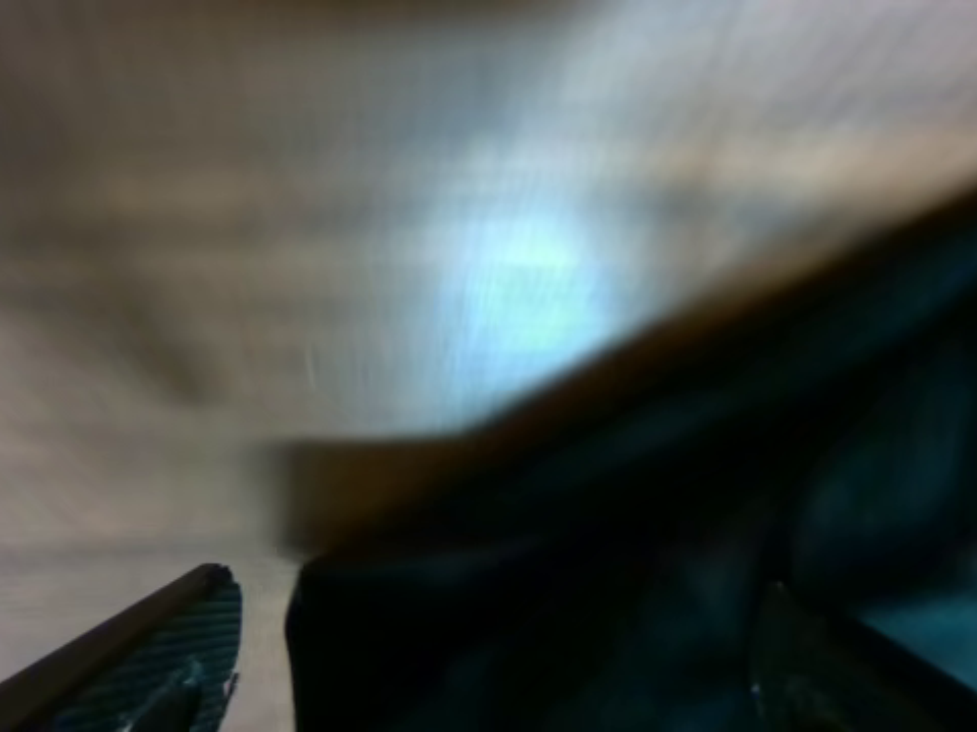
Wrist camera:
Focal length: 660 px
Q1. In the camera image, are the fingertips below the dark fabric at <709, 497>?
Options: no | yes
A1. yes

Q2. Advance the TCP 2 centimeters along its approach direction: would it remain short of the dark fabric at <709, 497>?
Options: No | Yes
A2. Yes

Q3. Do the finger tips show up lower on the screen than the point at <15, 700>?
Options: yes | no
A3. no

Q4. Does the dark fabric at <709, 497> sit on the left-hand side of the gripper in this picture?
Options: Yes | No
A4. No

